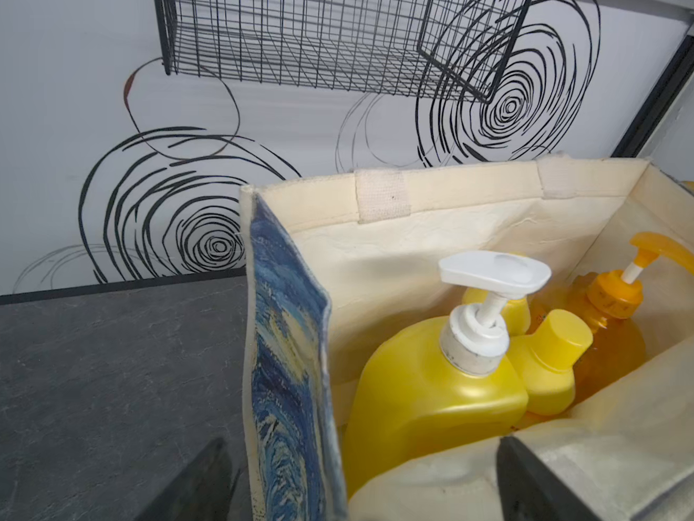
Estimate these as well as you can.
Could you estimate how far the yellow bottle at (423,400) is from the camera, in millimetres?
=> Close to 199 millimetres.
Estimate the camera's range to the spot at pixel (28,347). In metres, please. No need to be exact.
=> About 0.41 metres from the camera.
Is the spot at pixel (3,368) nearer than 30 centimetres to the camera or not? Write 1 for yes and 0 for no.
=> 0
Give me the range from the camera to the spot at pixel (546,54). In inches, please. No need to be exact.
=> Roughly 20 inches from the viewpoint.
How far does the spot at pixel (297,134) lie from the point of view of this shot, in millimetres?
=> I'd say 483 millimetres.
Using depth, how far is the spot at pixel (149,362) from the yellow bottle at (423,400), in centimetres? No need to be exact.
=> Straight line: 35 centimetres.
